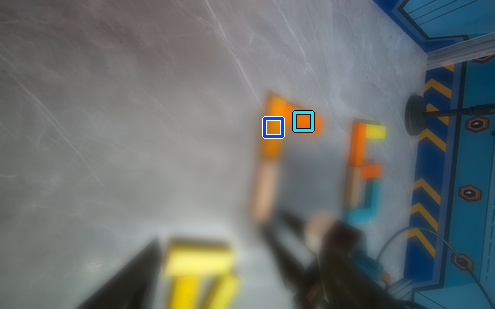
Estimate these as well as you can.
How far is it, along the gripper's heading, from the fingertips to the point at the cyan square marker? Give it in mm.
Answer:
approx. 222 millimetres
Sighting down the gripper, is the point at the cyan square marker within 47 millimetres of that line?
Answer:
no
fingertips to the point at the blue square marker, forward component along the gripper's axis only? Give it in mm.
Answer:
approx. 191 millimetres
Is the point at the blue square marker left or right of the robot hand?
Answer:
right
